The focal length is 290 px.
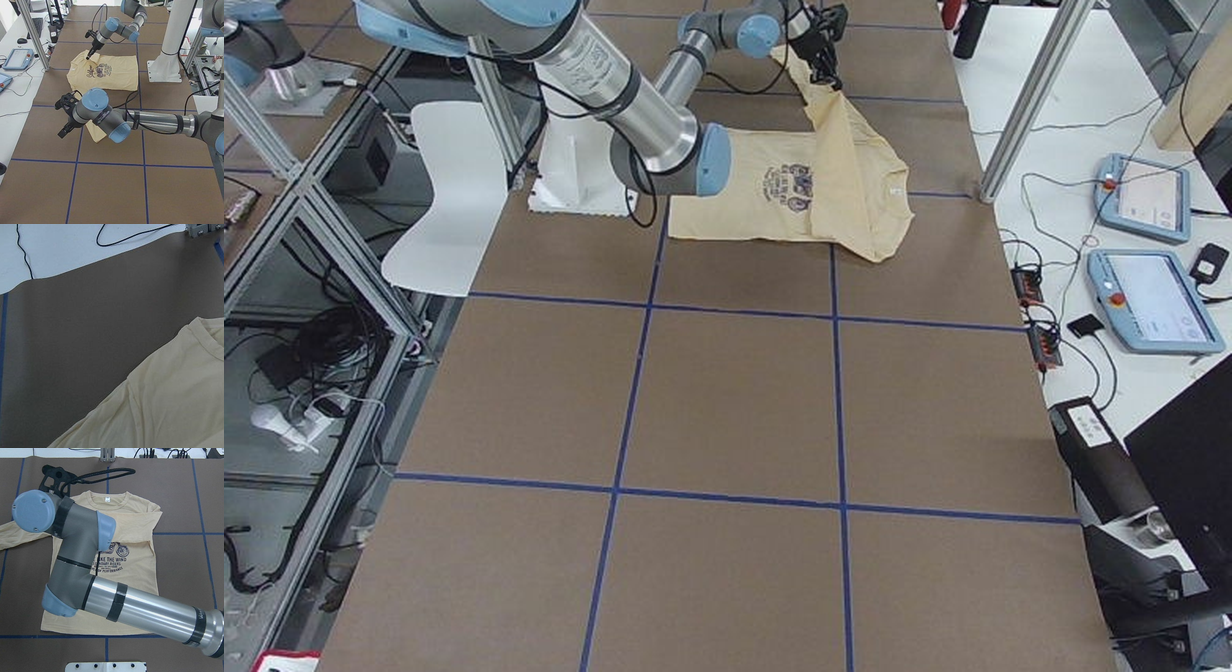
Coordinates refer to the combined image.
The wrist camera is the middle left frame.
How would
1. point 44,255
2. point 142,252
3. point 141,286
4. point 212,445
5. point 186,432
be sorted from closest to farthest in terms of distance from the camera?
point 212,445 → point 186,432 → point 141,286 → point 142,252 → point 44,255

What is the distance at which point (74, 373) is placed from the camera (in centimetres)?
43.3

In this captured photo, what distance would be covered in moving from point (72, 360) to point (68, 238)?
1.495 ft

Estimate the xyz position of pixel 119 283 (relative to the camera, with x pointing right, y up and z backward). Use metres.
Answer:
(0.013, 0.092, -0.496)

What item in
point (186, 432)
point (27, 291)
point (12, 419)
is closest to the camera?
point (186, 432)

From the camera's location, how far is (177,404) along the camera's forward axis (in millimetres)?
359

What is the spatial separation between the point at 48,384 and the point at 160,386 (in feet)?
0.551

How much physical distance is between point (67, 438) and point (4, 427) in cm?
10.1

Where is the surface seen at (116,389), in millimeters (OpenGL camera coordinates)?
(6, -73, -397)

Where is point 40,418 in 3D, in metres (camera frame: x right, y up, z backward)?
(-0.097, -0.113, -0.414)

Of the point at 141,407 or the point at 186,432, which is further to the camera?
the point at 141,407

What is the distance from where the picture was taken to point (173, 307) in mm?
435

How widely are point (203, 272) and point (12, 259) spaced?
561 mm

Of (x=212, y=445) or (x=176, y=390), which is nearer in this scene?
(x=212, y=445)

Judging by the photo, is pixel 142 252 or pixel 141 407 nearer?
pixel 141 407

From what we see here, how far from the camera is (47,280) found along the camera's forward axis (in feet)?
1.827

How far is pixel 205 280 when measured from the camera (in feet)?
1.449

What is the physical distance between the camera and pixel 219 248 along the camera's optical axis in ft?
1.520

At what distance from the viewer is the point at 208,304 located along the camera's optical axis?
0.417 metres

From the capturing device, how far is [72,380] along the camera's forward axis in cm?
42.9

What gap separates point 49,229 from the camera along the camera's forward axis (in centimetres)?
83.1

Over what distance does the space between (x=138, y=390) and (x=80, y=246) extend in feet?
1.603

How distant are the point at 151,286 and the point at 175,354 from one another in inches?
5.26
